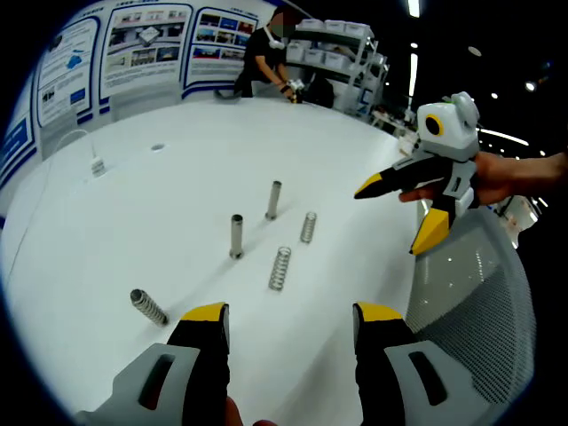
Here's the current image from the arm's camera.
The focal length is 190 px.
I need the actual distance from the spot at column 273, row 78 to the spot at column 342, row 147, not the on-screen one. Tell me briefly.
~1004 millimetres

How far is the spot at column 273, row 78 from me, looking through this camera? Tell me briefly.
1138 millimetres from the camera.

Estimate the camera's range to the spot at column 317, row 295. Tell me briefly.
Looks like 195 millimetres.

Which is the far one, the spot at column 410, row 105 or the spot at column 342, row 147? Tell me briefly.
The spot at column 410, row 105, I'd say.

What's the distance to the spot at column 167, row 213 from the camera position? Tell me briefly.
231 millimetres from the camera.

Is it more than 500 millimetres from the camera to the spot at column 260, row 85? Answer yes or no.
Yes.

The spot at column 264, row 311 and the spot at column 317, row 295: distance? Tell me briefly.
Looks like 62 millimetres.

